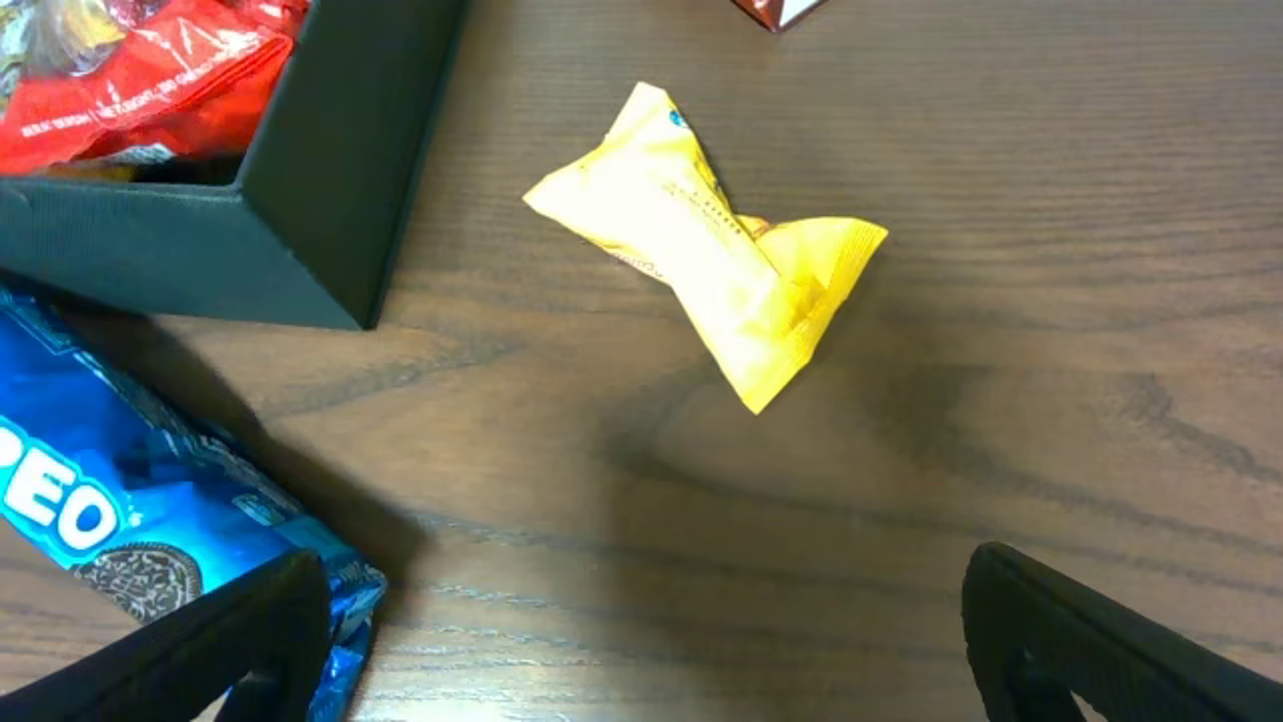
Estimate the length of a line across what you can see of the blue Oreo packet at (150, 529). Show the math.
True size ≈ 5.1 cm
Endpoints: (104, 591), (220, 437)
Size in the image = √((220 - 104)² + (591 - 437)²) = 193 px
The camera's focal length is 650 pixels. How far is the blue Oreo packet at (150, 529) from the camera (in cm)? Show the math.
Depth = focal length · true size / size in the image = 650 · 5.1 / 193 = 17.2 cm
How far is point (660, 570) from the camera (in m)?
0.19
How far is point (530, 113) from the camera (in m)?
0.26
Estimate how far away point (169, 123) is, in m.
0.19
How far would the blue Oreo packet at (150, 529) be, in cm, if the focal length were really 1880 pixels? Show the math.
Depth = focal length · true size / size in the image = 1880 · 5.1 / 193 = 49.7 cm
